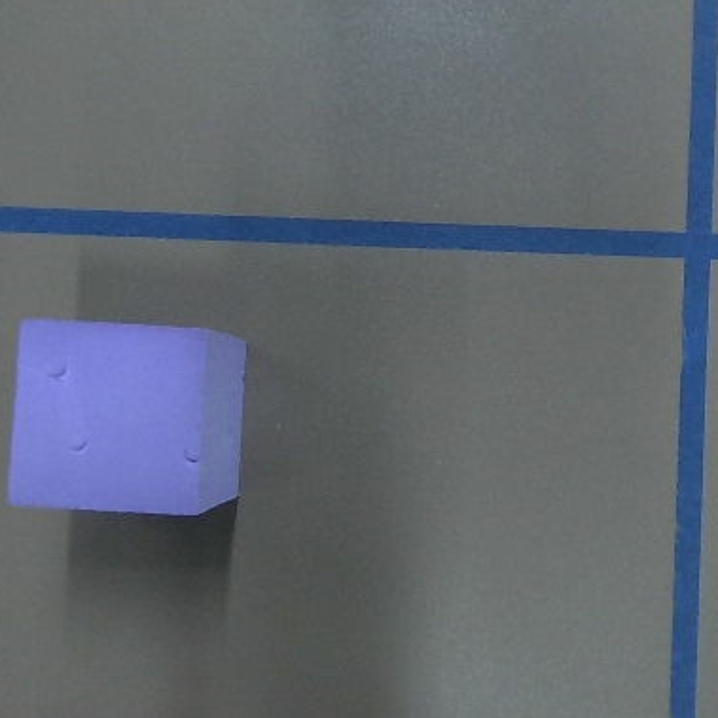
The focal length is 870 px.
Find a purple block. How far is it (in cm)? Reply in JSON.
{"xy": [125, 410], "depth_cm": 28.0}
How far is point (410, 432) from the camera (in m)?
0.339
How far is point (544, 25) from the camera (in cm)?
34.3
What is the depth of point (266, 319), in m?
0.340
